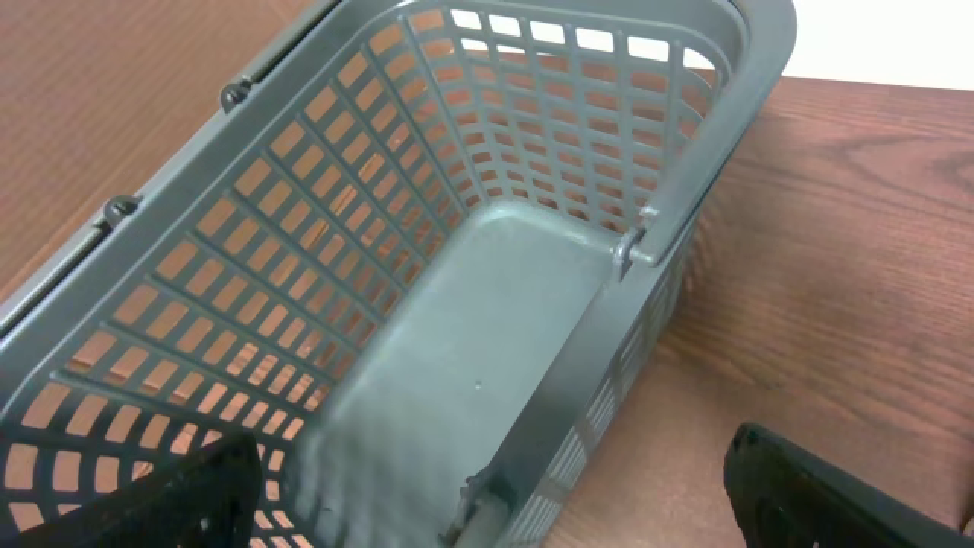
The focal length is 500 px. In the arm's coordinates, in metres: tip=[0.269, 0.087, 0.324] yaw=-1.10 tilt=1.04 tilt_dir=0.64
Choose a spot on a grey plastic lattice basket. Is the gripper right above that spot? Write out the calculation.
Grey plastic lattice basket: at (376, 286)
Spot straight below the gripper: (546, 496)
Error right in the image ≈ -0.181 m
Error up in the image ≈ 0.208 m
Image right, in the arm's axes = (cos(yaw), sin(yaw)) = (cos(-1.10), sin(-1.10)) = (0.454, -0.891)
Image up, in the arm's axes = (-sin(yaw), cos(yaw)) = (0.891, 0.454)
Move = error right · image right + error up · image up = -0.181 · (0.454, -0.891) + 0.208 · (0.891, 0.454) = (0.103, 0.256) m
New position = tip + move = (0.269, 0.087) + (0.103, 0.256) = (0.372, 0.343) m
Distance to move = √(0.103² + 0.256²) = 0.276 m
Lined up (within 0.02 m)? 0.276 ≥ 0.02, so no
